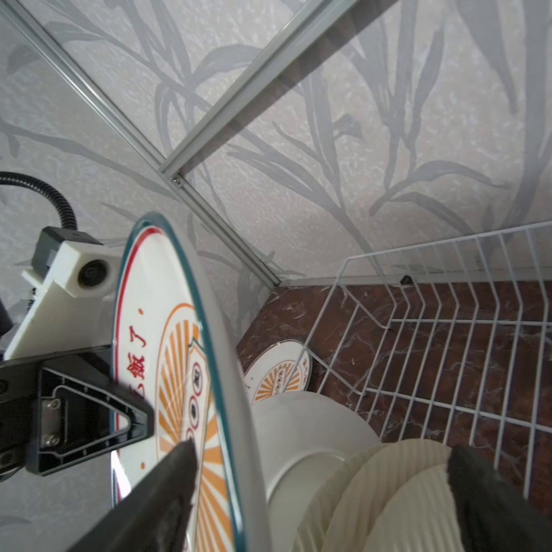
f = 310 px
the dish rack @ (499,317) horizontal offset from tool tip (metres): right by 0.236
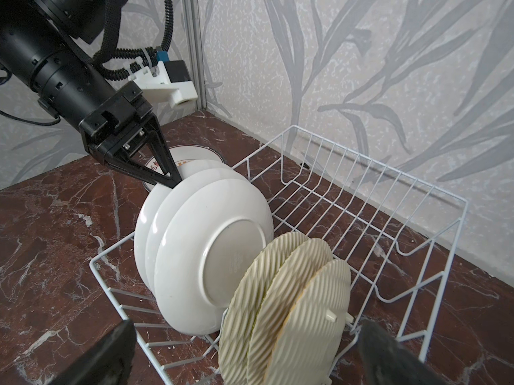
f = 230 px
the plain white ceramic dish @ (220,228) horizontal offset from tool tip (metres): left by 0.031
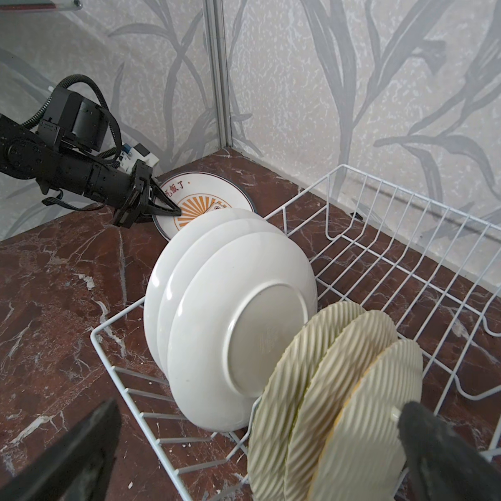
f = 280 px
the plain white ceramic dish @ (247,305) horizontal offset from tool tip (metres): left by 0.010
